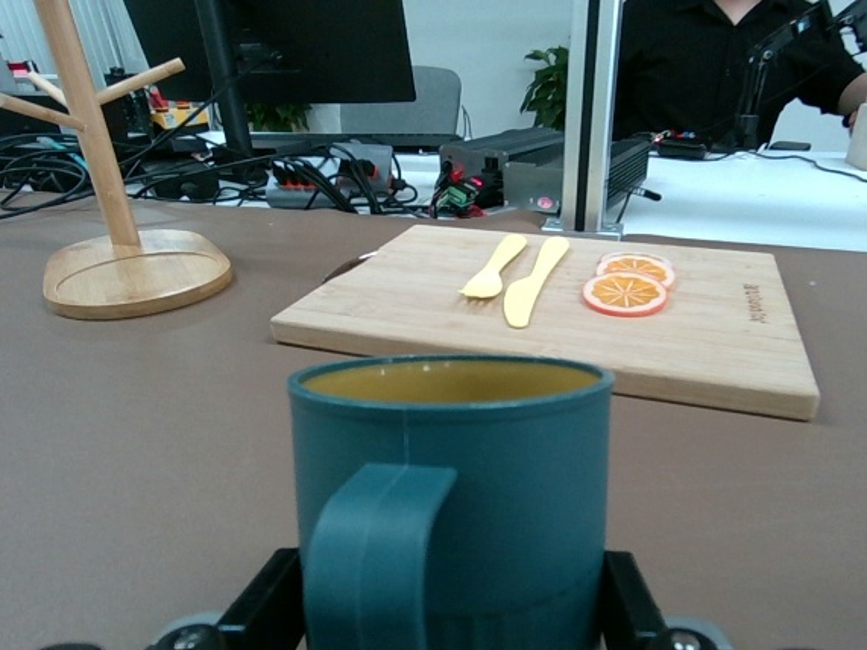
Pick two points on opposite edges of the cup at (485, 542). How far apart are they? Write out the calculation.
Actual size ≈ 6.8 cm
Opposite edges: (299, 542), (603, 542)
Apparent size = 603 - 299 = 304 px
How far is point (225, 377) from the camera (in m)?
0.351
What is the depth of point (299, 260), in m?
0.543
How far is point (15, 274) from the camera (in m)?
0.521
